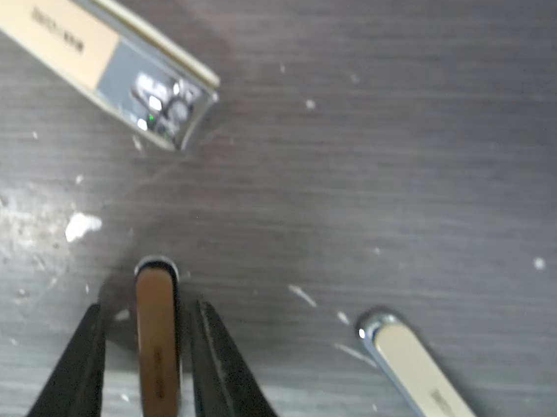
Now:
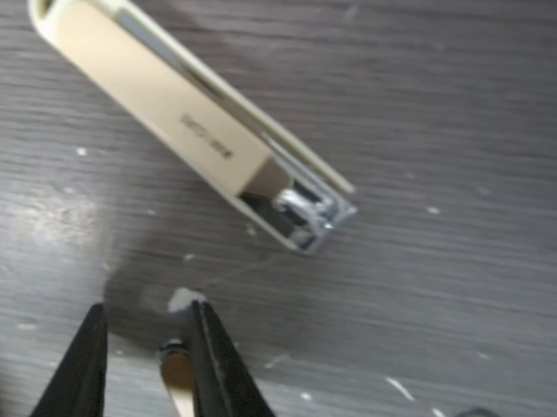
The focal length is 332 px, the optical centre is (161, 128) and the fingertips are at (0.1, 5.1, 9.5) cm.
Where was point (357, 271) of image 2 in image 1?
[244, 175]
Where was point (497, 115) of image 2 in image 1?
out of view
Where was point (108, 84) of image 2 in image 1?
out of view
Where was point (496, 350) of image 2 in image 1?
[387, 244]
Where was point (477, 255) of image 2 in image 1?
[356, 146]
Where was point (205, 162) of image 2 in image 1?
[61, 60]
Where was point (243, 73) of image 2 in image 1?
out of view
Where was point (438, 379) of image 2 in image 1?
[337, 280]
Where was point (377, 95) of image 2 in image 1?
out of view
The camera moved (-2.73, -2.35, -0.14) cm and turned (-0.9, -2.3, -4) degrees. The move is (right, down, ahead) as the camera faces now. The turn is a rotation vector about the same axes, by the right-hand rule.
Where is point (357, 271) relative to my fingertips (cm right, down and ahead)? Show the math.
In image 1: (244, 175)
Lens distortion: small
With the camera's turn undone = (244, 175) rotated by (0.9, 2.3, 4) degrees = (255, 176)
Parallax in x = 255 - 357 = -102 px
Pixels from centre = 255 - 161 = 94 px
Depth = (focal length × move right - pixels from centre × move ahead) / parallax = (332 × (-2.73) - 94 × (-0.14)) / (-102) = (-906.36 - (-13.16)) / (-102) = -893.2 / (-102) = 8.8 cm
Right of the camera ≈ 5.2 cm
Down from the camera ≈ 3.5 cm
From the fingertips = (right, down, depth) - fingertips = (5.2, 3.5, 8.8) - (0.1, 5.1, 9.5) = (5.1, -1.6, -0.7) cm
Between the fingers? no
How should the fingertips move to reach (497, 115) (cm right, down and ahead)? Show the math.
In image 1: out of view, so can't triangulate
Depth by eye ≈ 7.7 cm
Right of the camera = (x - centre x) × depth / focal length = (497 - 161) × 7.7 / 332 = 7.8 cm
Down from the camera = (y - centre y) × depth / focal length = (115 - 128) × 7.7 / 332 = -0.3 cm
From the fingertips = (right, down, depth) - fingertips = (7.8, -0.3, 7.7) - (0.1, 5.1, 9.5) = (7.7, -5.4, -1.8) cm
Between the fingers? no
